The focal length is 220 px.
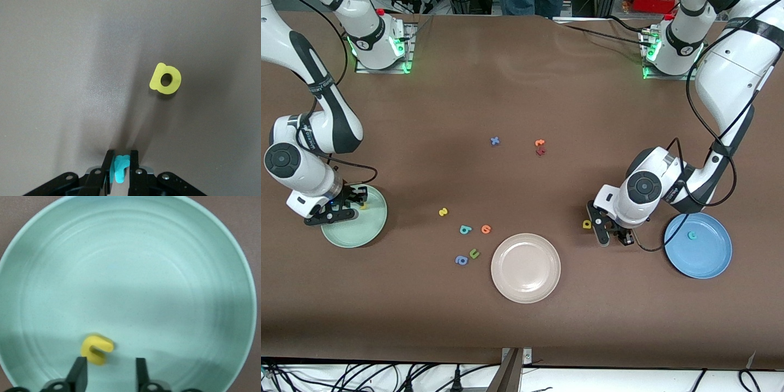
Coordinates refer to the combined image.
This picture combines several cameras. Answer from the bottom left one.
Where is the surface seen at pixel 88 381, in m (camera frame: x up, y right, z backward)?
(-0.077, -0.037, -0.191)

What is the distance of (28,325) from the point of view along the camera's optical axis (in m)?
0.17

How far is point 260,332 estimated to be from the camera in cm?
19.8

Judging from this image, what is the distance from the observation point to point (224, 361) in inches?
7.12

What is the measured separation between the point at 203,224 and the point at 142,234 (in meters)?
0.04

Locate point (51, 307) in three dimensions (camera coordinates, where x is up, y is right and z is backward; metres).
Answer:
(-0.011, -0.065, -0.176)

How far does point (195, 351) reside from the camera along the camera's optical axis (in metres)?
0.19

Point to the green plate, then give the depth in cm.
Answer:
(170, 256), 17.5 cm

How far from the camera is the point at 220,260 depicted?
16.7 cm

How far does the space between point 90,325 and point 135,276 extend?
0.182 feet

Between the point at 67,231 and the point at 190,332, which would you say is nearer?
the point at 67,231

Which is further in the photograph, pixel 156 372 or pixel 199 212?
pixel 156 372

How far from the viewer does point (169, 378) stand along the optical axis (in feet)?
0.64

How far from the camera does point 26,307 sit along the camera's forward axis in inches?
6.68

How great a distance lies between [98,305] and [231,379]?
0.398 feet

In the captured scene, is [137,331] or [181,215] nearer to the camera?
[181,215]

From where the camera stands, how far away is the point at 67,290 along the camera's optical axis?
17.5 cm

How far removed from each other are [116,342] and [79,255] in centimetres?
7.8
